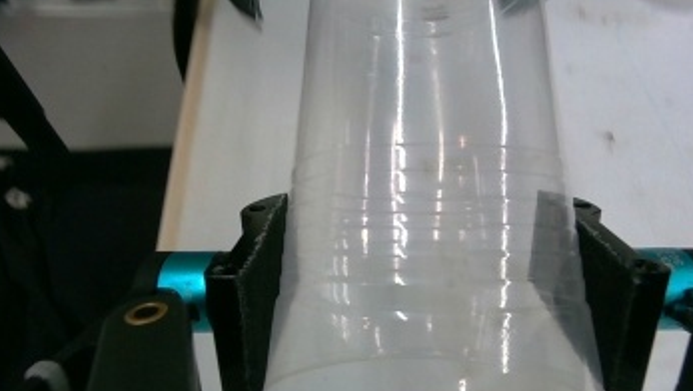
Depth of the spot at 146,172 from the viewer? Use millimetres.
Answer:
429 millimetres from the camera.
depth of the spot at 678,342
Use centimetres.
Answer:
It's roughly 19.8 centimetres from the lens.
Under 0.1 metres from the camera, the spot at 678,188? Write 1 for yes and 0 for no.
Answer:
0
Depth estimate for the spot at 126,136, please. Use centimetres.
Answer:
Somewhere near 107.7 centimetres.
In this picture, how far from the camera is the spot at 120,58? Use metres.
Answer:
Somewhere near 1.217 metres.
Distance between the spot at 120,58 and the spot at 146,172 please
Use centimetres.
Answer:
About 95.9 centimetres, straight-line.
